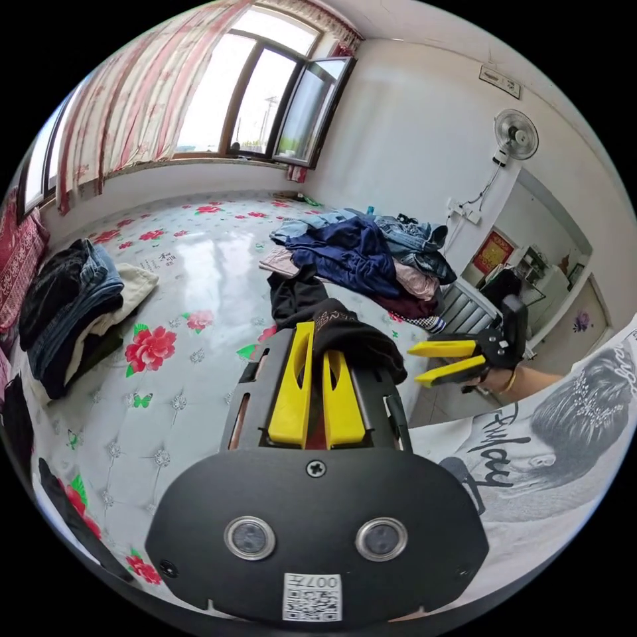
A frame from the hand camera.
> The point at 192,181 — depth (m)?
1.268 m
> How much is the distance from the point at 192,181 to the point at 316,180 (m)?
1.599 m
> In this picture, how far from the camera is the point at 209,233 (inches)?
37.3 in
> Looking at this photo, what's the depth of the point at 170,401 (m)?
0.333 m
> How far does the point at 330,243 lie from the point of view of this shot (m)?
1.025 m
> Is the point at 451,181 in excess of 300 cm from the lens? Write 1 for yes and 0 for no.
0
